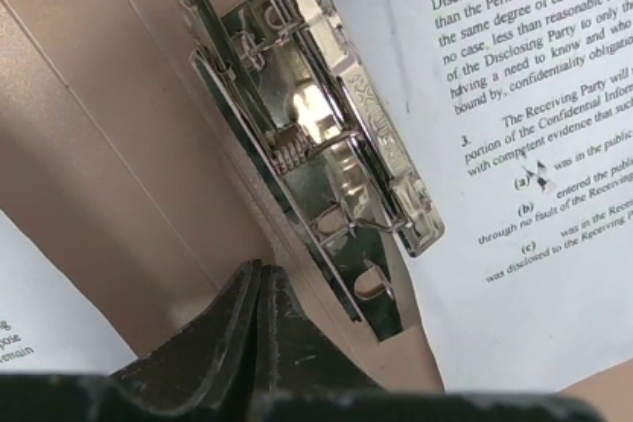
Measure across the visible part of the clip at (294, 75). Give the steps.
Real size ≈ 3.2 cm
Edge pixels: (222, 112), (352, 46)
Size in the image = √((352 − 222)² + (112 − 46)²) = 146 px
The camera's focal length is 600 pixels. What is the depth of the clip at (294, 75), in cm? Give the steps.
Depth = focal length × real size / size in the image = 600 × 3.2 / 146 = 13.2 cm
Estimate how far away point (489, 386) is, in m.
0.189
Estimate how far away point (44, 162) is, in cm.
12.8
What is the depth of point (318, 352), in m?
0.089
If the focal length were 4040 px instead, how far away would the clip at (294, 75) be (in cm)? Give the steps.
Depth = focal length × real size / size in the image = 4040 × 3.2 / 146 = 88.5 cm
